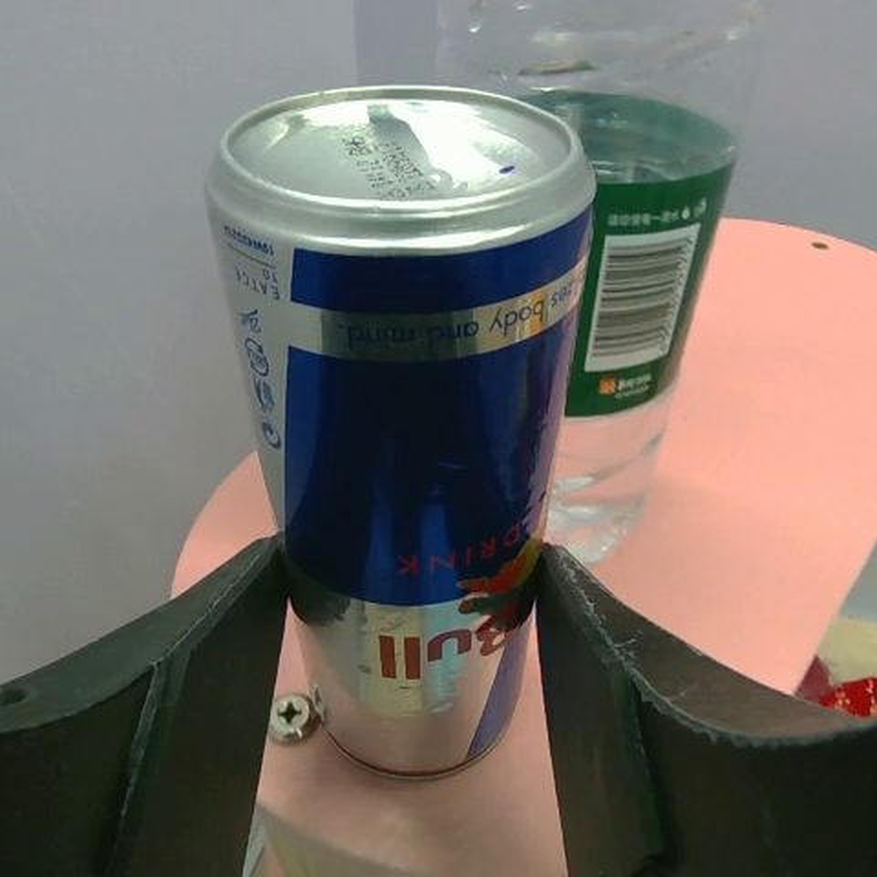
**Question:** Is the breadth of the blue can smaller than 2.1 cm? (yes/no)
**Answer:** no

**Question:** From where this photo was taken, how far away is the pink shelf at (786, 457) (centimetres)? No need to be exact.
**Answer:** about 25 cm

